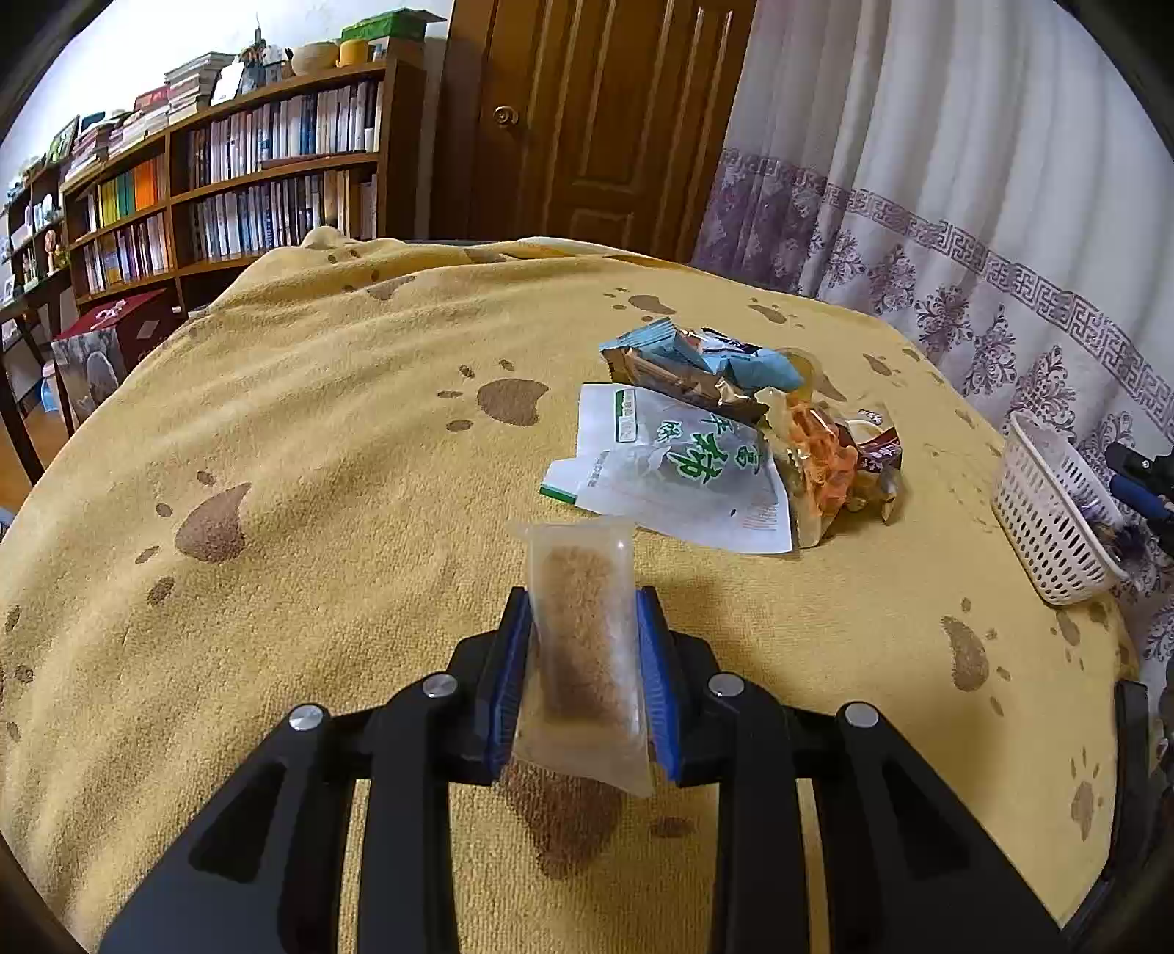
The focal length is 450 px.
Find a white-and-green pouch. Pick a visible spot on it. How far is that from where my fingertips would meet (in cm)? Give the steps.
Where the fingertips would meet: at (582, 602), depth ≈ 13.1 cm
White-and-green pouch: at (676, 470), depth ≈ 18.8 cm
Ahead = object depth - fingertip depth = 18.8 - 13.1 = 5.7 cm
Right of the fingertips ≈ 3.9 cm
Down from the fingertips ≈ -4.1 cm
Straight-line distance = sqrt(ahead^2 + right^2 + down^2) = sqrt(5.7^2 + 3.9^2 + (-4.1)^2) = 8.0 cm
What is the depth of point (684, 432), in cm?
19.3
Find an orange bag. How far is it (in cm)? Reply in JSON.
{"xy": [821, 456], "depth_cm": 19.3}
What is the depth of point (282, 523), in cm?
15.1
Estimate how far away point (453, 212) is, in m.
1.140
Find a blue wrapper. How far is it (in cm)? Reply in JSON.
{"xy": [734, 351], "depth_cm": 23.2}
